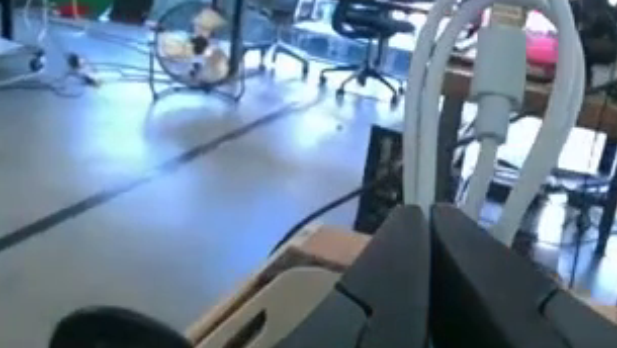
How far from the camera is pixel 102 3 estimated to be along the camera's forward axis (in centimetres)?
472.6

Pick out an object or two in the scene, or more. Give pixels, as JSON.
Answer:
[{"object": "white USB cable", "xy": [496, 88]}]

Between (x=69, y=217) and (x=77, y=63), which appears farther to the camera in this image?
(x=77, y=63)

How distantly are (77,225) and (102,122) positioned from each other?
1.16m

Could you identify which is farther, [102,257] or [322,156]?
[322,156]

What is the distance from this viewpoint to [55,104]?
3598mm

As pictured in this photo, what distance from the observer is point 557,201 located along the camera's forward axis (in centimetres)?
285.1

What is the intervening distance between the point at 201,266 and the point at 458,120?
40.17 inches

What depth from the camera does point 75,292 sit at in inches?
78.22

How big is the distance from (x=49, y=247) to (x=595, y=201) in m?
2.16

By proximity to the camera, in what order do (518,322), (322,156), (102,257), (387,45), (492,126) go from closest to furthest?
(518,322) → (492,126) → (102,257) → (322,156) → (387,45)

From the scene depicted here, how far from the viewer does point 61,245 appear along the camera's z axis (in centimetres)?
222.0

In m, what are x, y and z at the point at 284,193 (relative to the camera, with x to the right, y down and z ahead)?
(-0.097, 0.078, 2.849)

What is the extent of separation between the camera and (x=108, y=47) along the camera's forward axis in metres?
4.48

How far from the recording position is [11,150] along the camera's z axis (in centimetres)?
293.4

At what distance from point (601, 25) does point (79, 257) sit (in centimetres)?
170.6

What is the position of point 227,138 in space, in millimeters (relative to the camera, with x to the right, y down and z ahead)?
(-405, -187, 3404)

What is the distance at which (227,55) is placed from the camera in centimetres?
399.8
